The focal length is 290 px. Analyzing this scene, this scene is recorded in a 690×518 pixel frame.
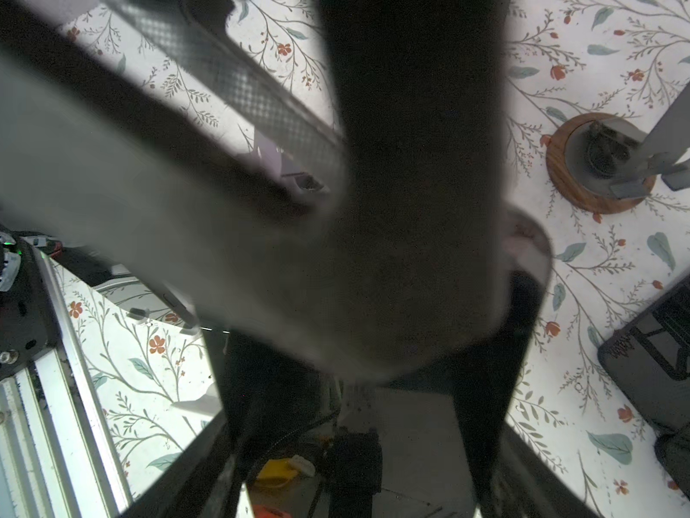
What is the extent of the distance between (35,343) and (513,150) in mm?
486

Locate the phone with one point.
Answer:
[418,431]

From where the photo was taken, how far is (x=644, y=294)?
23.4cm

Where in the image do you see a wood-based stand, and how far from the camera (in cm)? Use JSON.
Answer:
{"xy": [598, 165], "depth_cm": 24.4}

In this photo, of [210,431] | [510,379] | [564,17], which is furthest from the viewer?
[564,17]

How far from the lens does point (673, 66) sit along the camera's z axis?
26.4 centimetres

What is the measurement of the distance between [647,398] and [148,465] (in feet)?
1.35

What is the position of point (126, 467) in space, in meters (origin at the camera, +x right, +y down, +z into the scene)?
(-0.187, 0.167, 0.263)

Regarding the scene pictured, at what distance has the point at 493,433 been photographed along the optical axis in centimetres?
6.8

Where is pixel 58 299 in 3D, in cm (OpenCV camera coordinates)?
(-28.0, 3.7, 30.0)

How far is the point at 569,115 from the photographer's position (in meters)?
0.27

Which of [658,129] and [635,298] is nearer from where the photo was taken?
[658,129]

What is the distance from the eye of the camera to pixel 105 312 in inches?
11.45

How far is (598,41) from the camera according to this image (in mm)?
278

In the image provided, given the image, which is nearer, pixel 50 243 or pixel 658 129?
pixel 658 129

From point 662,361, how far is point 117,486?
0.46 metres

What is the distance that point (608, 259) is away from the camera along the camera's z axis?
0.794 feet

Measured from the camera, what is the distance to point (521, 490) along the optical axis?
0.210 feet

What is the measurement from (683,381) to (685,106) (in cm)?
19.2
